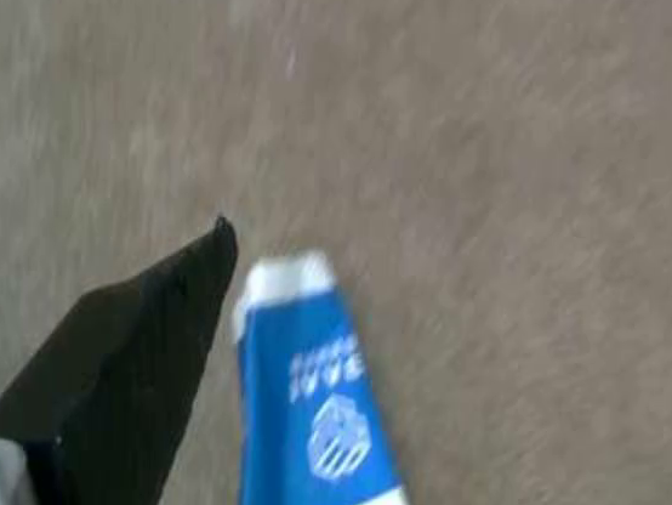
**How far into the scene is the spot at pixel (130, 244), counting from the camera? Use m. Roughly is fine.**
Estimated at 0.37 m.

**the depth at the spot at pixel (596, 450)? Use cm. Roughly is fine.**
It's 26 cm away.

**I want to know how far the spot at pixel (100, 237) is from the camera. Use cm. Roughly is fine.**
Roughly 38 cm from the viewpoint.

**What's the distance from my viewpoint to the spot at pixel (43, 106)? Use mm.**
It's about 406 mm away.

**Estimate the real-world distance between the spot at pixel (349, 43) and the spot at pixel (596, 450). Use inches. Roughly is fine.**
Straight line: 8 in.

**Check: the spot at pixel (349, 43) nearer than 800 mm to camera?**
yep

